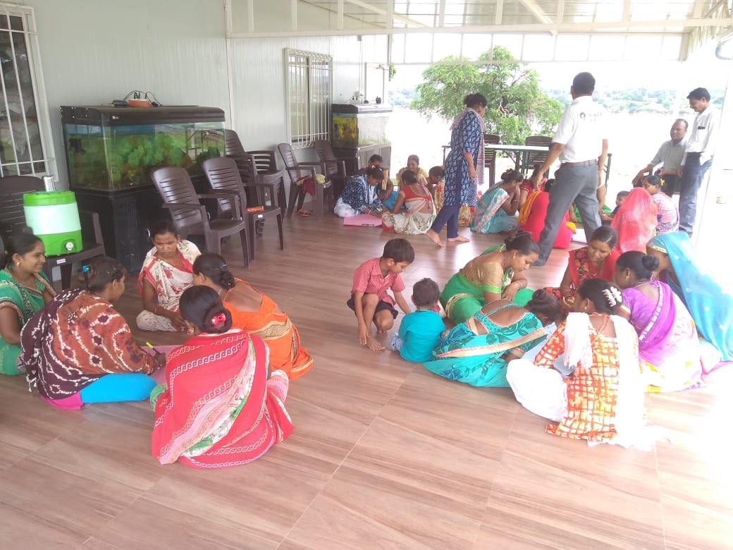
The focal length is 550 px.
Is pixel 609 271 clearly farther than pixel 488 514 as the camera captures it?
Yes

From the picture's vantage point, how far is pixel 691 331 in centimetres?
285

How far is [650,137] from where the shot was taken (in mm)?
11805

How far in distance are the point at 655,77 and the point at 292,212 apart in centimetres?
711

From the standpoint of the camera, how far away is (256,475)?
7.18 feet

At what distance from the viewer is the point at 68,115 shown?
4.11 m

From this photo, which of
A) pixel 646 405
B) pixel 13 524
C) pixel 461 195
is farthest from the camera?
pixel 461 195

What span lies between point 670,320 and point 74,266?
13.9ft

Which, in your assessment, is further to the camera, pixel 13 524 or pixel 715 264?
pixel 715 264

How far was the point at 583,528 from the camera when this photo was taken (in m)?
1.95

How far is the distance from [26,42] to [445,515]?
4.11 meters

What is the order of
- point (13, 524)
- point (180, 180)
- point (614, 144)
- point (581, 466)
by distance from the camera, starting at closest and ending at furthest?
point (13, 524)
point (581, 466)
point (180, 180)
point (614, 144)

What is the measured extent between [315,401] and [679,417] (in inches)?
70.3

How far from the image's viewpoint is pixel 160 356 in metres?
2.98

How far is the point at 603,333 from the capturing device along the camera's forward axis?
234 cm

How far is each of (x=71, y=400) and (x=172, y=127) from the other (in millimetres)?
2897

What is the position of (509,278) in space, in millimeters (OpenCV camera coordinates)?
(927, 25, 3549)

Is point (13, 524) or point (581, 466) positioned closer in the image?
point (13, 524)

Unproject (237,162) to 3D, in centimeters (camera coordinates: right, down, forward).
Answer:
(-140, -122, 596)

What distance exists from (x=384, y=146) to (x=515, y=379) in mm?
6937

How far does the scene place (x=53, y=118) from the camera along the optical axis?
413 cm

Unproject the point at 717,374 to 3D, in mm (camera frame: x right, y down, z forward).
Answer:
(1980, 563, 3100)

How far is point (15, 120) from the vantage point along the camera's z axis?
152 inches
